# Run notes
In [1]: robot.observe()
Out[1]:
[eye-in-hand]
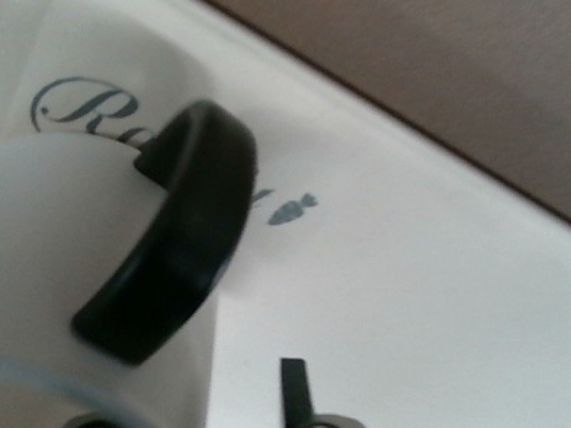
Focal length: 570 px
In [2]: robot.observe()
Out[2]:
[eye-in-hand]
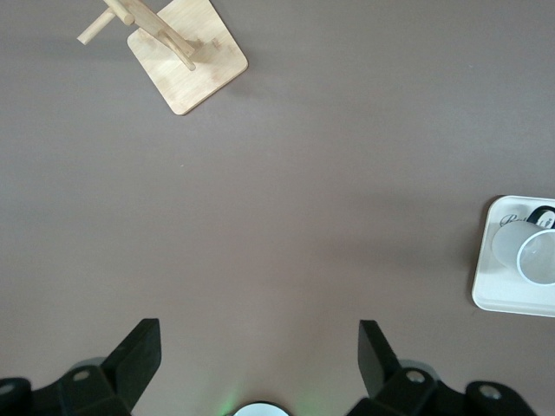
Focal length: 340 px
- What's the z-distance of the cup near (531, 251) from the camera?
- 24 in.
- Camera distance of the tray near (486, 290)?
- 25 in.
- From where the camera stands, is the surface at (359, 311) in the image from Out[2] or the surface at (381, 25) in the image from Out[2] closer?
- The surface at (381, 25) in the image from Out[2].
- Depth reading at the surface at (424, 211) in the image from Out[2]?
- 24 in.
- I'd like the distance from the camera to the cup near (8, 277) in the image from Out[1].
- 4 in.
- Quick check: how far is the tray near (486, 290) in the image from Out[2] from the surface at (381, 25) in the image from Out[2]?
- 20 in.
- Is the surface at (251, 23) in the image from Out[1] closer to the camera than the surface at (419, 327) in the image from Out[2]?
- Yes.
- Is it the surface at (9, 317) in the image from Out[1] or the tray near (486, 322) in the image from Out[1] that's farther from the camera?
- The tray near (486, 322) in the image from Out[1].
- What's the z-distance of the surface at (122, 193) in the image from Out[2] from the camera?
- 25 in.
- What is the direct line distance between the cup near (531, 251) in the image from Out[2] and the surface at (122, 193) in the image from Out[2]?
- 30 in.
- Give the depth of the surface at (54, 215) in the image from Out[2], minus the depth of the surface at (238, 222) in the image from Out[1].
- 22 in.
